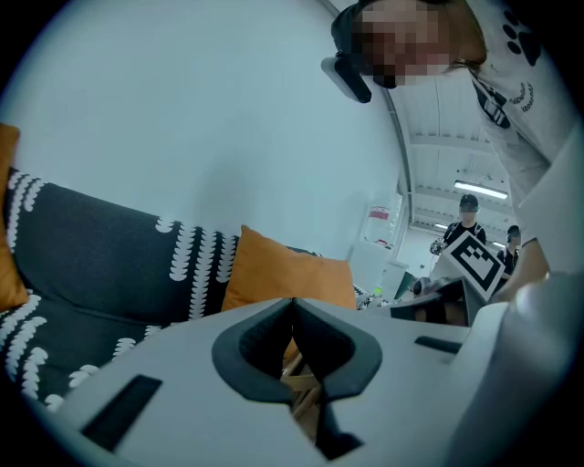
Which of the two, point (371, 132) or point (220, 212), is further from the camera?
point (371, 132)

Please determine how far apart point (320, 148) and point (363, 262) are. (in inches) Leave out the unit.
40.9

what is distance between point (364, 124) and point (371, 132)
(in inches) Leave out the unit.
7.6

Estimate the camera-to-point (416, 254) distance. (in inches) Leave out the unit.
201.3

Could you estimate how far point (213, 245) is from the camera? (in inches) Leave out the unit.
16.5

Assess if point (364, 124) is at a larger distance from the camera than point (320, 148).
Yes

